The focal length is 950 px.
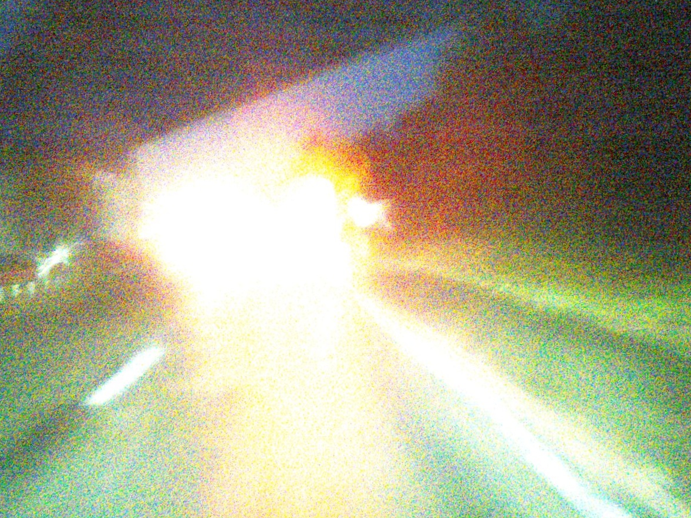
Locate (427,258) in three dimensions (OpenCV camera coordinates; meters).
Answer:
(3.20, -0.02, 37.53)

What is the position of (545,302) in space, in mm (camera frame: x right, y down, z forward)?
(3796, 789, 18141)

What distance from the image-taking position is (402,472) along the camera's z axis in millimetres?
6144

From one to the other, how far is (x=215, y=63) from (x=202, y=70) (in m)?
0.44

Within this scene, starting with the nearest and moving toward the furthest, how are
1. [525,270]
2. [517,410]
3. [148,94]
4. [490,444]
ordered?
[490,444], [517,410], [525,270], [148,94]

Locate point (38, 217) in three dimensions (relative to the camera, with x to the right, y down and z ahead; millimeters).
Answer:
(-17188, -2207, 52483)

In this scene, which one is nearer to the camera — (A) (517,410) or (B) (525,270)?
(A) (517,410)

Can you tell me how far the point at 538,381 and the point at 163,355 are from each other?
16.7 feet

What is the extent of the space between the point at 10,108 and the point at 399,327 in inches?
850

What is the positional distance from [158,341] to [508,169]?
27.1 metres

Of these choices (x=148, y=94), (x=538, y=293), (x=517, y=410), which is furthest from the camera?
(x=148, y=94)

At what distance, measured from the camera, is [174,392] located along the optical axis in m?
8.99

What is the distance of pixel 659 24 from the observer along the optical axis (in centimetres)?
2215

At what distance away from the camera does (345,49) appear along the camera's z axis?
24264 mm

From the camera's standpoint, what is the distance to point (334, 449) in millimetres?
6731

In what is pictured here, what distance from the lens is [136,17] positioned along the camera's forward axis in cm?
1993

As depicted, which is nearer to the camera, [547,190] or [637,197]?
[637,197]

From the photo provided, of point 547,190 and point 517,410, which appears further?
point 547,190

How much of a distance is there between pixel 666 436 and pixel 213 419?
348 centimetres

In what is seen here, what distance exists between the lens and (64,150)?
41085 millimetres

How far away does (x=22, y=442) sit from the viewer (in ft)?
22.5

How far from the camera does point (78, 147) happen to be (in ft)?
136

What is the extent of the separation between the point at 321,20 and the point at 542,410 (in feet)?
51.3
